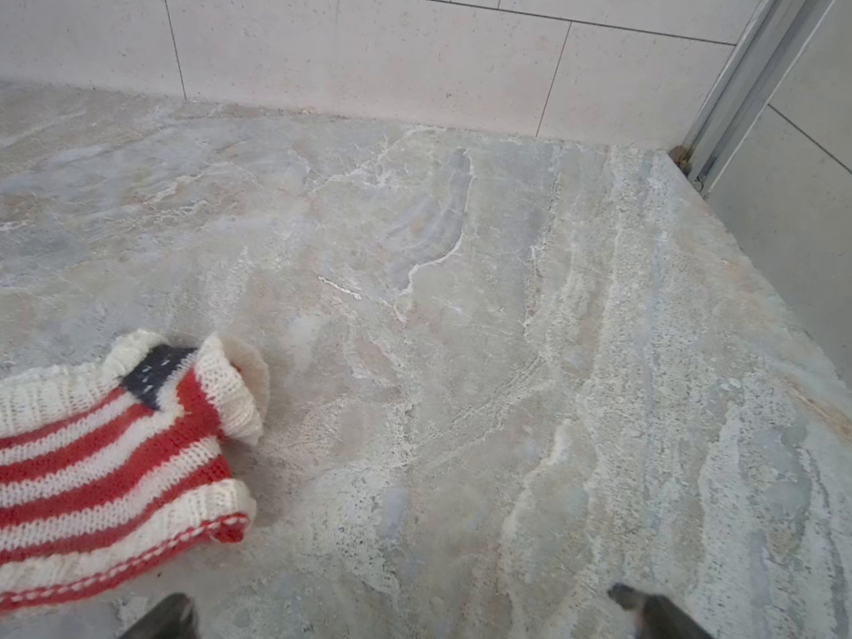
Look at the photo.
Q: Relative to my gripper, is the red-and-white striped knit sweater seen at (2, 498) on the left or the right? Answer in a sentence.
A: For the red-and-white striped knit sweater, it's left.
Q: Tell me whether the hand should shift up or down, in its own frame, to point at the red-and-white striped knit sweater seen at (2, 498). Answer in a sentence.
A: Move down.
